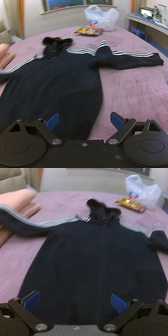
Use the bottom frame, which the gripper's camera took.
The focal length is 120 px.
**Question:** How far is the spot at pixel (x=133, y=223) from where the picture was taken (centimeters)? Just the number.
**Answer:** 68.8

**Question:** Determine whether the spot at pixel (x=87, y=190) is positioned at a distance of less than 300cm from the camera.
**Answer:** yes

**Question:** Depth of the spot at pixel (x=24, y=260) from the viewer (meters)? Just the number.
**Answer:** 0.409

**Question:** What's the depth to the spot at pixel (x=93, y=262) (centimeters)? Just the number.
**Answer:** 39.4

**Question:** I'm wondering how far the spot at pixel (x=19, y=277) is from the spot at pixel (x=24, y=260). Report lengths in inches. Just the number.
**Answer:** 3.2

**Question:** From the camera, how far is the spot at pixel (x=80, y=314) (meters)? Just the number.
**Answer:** 0.251

